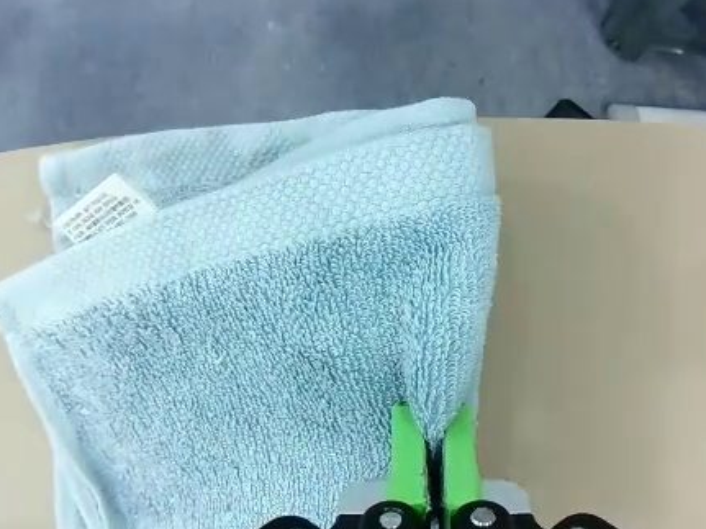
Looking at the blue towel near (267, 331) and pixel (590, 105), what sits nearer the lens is the blue towel near (267, 331).
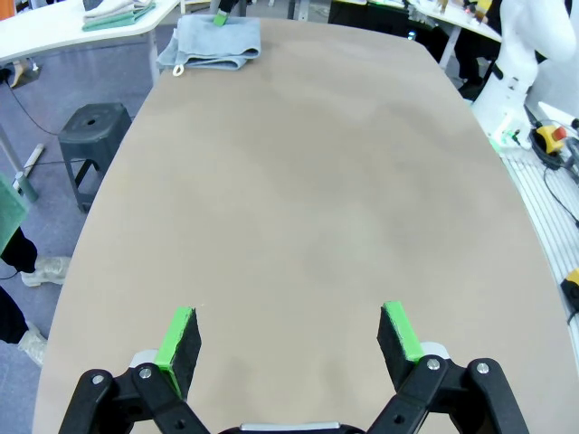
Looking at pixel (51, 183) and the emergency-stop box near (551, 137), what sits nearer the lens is the emergency-stop box near (551, 137).
